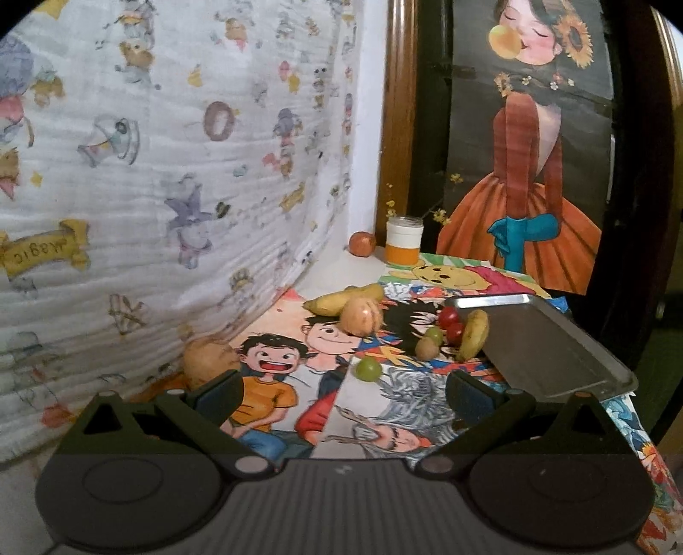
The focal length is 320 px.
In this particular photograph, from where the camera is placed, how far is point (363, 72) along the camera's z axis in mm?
659

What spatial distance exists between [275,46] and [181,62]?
5.74 inches

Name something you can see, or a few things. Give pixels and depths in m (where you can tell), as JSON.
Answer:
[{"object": "painted poster", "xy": [525, 192], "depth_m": 0.851}, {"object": "yellow banana", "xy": [342, 299]}, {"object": "tan round fruit", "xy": [205, 363], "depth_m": 0.236}, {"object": "white-and-orange jar", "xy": [404, 241], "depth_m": 0.685}, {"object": "striped melon", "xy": [362, 315], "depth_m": 0.380}, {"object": "printed cloth", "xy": [150, 171], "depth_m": 0.168}]

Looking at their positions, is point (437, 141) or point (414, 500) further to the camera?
point (437, 141)

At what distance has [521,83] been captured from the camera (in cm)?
72.2

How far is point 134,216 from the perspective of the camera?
0.167 m

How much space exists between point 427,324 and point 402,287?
13.5 cm

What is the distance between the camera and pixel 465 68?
75.4 centimetres

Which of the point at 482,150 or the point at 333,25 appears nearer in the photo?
the point at 333,25

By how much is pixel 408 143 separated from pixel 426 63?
0.383m

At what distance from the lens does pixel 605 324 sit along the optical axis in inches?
35.43

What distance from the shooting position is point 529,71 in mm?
697

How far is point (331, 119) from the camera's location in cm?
49.2

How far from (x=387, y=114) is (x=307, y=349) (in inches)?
24.50

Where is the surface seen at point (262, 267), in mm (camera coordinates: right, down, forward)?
(-91, -32, 343)

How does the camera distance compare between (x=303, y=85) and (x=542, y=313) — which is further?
(x=542, y=313)

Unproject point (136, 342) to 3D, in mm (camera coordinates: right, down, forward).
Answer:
(-149, 33, 190)

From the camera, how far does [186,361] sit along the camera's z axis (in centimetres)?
23.4
